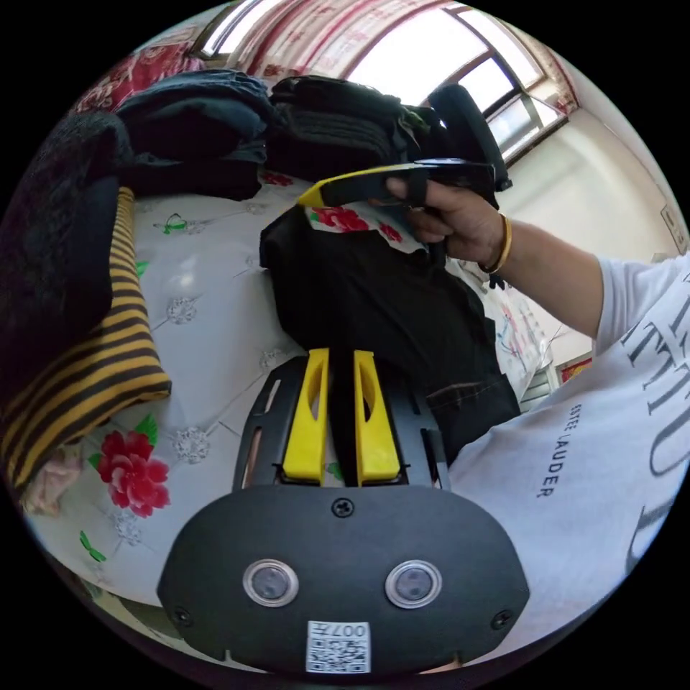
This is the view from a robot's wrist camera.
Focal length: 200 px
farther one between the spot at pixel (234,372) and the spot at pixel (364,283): The spot at pixel (364,283)
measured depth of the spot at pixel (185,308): 20.3 cm
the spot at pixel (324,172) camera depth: 43.9 cm
